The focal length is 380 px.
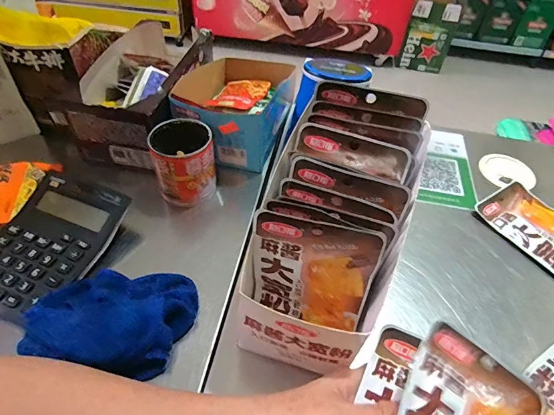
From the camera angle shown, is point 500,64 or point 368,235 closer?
point 368,235

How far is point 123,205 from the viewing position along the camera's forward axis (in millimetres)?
377

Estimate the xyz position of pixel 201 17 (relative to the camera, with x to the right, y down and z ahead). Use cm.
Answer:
(-38.6, -97.6, 196.8)

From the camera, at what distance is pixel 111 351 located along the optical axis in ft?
0.917

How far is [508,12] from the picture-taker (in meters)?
2.187

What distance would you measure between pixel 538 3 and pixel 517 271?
2.426 meters

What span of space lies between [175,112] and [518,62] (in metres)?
2.651

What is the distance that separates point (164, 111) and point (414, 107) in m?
0.256

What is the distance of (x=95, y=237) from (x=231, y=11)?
190.2 cm

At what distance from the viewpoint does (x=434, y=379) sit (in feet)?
0.759

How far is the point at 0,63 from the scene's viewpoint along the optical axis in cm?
41.0

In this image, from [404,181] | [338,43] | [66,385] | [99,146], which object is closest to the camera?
[66,385]

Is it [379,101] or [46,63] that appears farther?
[46,63]

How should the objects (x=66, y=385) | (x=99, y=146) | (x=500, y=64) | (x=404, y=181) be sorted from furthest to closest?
1. (x=500, y=64)
2. (x=99, y=146)
3. (x=404, y=181)
4. (x=66, y=385)

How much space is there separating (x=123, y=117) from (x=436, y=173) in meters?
0.373

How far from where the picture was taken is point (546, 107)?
7.664 feet

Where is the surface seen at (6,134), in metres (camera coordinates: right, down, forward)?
(-0.329, -0.089, 0.466)

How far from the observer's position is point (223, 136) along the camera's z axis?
424 millimetres

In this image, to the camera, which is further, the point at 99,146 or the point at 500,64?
the point at 500,64

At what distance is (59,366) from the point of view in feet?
0.832

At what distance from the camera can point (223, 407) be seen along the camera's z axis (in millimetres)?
246

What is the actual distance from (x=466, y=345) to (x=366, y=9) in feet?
6.879

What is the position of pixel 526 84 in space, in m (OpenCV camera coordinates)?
(1.544, -0.762, 2.370)
